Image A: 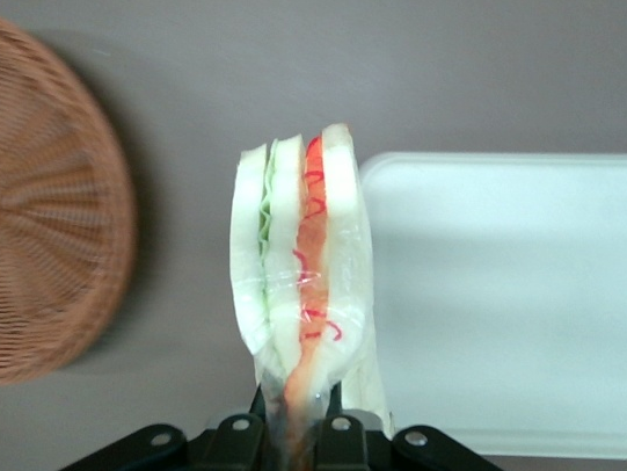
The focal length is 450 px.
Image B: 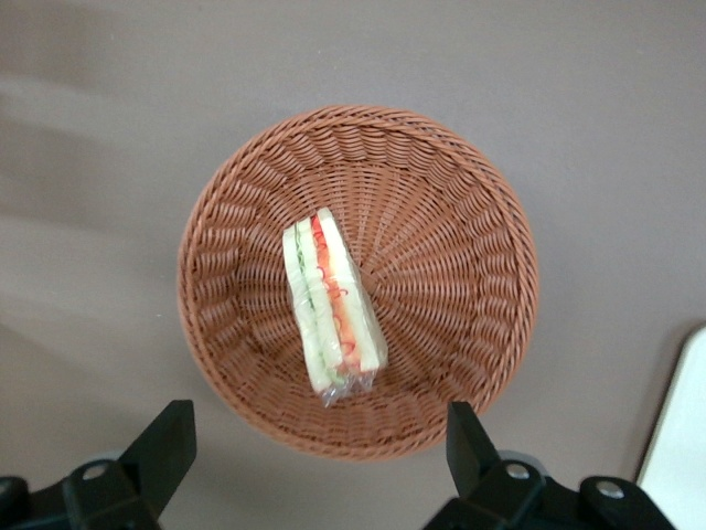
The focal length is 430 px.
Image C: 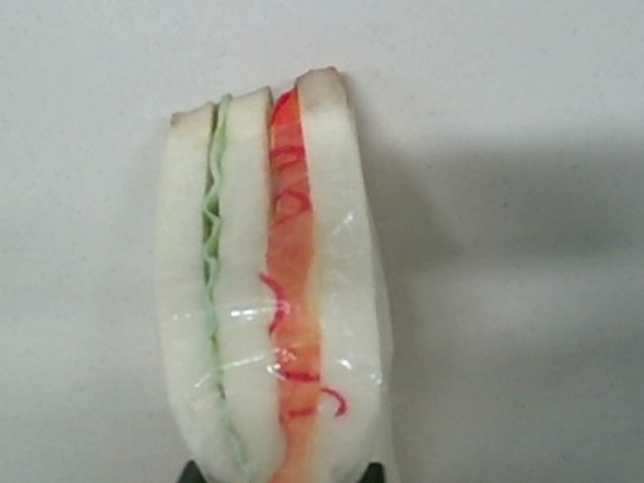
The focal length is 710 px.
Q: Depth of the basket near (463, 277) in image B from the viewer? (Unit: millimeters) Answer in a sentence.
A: It's about 384 mm away.
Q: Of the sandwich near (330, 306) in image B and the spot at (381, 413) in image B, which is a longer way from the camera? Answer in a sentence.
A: That's the spot at (381, 413) in image B.
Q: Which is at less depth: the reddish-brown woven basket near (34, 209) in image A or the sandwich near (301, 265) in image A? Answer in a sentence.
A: The closer one is the sandwich.
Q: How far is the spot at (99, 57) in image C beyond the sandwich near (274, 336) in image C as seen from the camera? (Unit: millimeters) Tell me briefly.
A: About 47 mm.
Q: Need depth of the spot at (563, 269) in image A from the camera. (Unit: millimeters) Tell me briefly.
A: Maybe 362 mm.
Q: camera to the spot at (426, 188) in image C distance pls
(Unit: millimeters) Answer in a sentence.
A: I'd say 191 mm.
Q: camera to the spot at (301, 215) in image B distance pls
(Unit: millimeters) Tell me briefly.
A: 380 mm or so.
